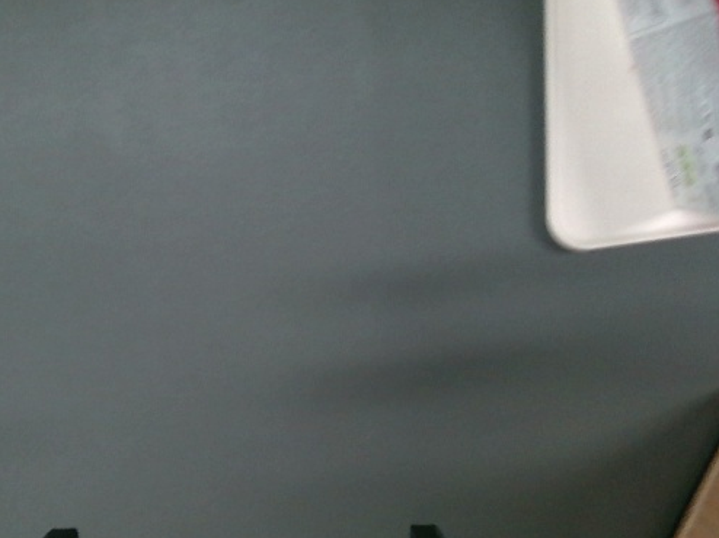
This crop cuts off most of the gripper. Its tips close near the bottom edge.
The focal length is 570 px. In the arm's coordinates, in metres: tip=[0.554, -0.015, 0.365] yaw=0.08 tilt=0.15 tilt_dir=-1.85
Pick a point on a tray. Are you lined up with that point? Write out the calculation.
Tray: at (582, 167)
Where the gripper would land: (287, 284)
Offset right in the picture ≈ 0.246 m
Offset up in the picture ≈ 0.097 m
Picture right, in the arm's axes = (cos(yaw), sin(yaw)) = (cos(0.08), sin(0.08)) = (0.997, 0.080)
Picture up, in the arm's axes = (-sin(yaw), cos(yaw)) = (-0.080, 0.997)
Move = offset right * picture right + offset up * picture up = 0.246 * (0.997, 0.080) + 0.097 * (-0.080, 0.997) = (0.238, 0.116) m
New position = tip + move = (0.554, -0.015) + (0.238, 0.116) = (0.792, 0.101) m
Distance to move = sqrt(0.238^2 + 0.116^2) = 0.265 m
Lined up (within 0.02 m)? 0.265 >= 0.02, so no
